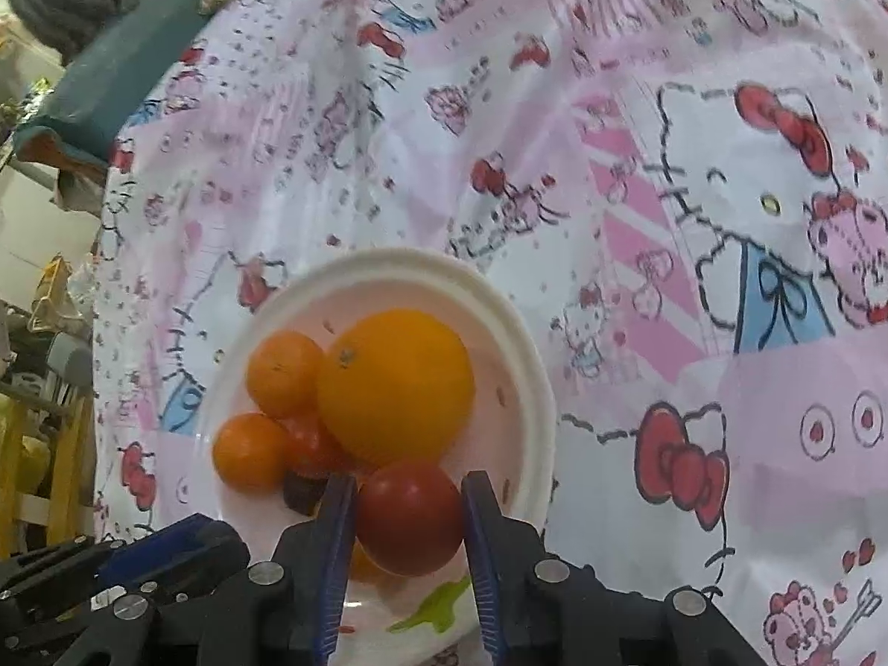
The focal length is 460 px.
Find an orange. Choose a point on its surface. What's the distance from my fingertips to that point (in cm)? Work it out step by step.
Where the fingertips would meet: pixel (412, 498), depth ≈ 12.9 cm
Orange: pixel (395, 381), depth ≈ 16.2 cm
Ahead = object depth − fingertip depth = 16.2 − 12.9 = 3.3 cm
Right of the fingertips ≈ -0.6 cm
Down from the fingertips ≈ -3.3 cm
Straight-line distance = √(ahead² + right² + down²) = √(3.3² + (-0.6)² + (-3.3)²) = 4.7 cm
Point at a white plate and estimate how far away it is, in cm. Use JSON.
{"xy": [404, 619], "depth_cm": 16.4}
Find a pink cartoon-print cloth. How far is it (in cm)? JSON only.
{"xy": [718, 125], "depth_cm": 14.3}
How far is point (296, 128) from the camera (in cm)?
33.1
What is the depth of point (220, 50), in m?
0.383
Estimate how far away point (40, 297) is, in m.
1.551
